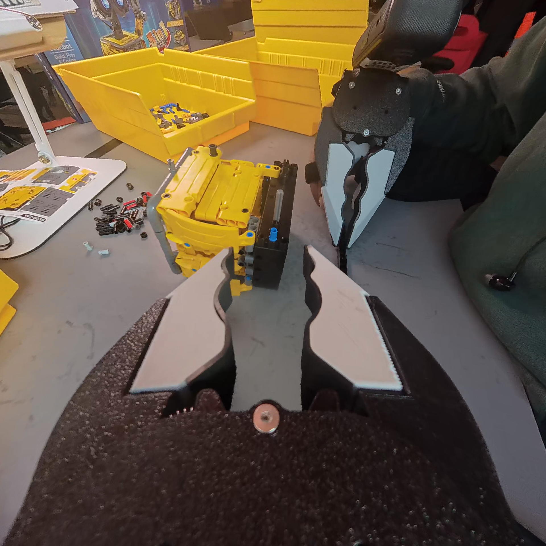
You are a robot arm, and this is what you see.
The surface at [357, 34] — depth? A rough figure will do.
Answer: Approx. 56 cm
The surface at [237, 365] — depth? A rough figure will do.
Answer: Approx. 18 cm
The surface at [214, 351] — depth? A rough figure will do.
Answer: Approx. 7 cm
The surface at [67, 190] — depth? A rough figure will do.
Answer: Approx. 33 cm
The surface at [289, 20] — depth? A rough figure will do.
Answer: Approx. 57 cm
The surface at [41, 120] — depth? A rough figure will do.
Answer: Approx. 176 cm
